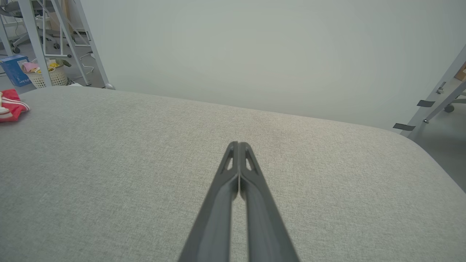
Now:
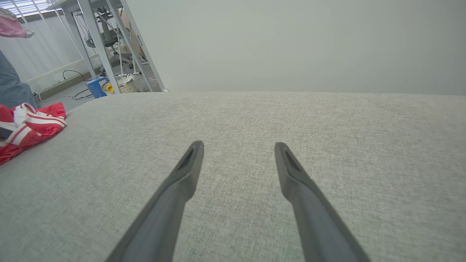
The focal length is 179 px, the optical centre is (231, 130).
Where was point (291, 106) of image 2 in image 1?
[209, 114]
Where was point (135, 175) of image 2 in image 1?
[115, 146]
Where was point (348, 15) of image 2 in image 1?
[253, 59]
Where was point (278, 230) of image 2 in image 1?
[192, 163]
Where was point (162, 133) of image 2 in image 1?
[128, 123]
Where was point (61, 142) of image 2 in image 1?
[34, 125]
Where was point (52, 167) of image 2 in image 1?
[38, 142]
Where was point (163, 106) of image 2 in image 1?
[123, 104]
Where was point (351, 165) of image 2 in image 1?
[226, 142]
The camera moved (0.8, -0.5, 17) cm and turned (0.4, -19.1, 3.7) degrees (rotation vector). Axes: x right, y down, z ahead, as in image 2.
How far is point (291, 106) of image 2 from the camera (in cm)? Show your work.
Same point in image 1: (209, 114)
Lens distortion: small
Without the rotation = (209, 114) rotated by (-0.4, 19.1, -3.7) degrees = (268, 115)
Parallax in x = 268 − 291 = -23 px
Pixels from centre = 268 − 231 = 37 px
Depth = (focal length × move right − pixels from centre × move ahead) / parallax = (179 × 0.8 − 37 × 17) / (-23) = (143.2 − 629) / (-23) = -485.8 / (-23) = 21.1 cm
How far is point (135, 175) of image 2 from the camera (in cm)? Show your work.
Same point in image 1: (115, 146)
Lens distortion: small
Without the rotation = (115, 146) rotated by (-0.4, 19.1, -3.7) degrees = (188, 150)
Parallax in x = 188 − 135 = 53 px
Pixels from centre = 188 − 231 = -43 px
Depth = (focal length × move right − pixels from centre × move ahead) / parallax = (179 × 0.8 − (-43) × 17) / 53 = (143.2 − (-731)) / 53 = 874.2 / 53 = 16.5 cm
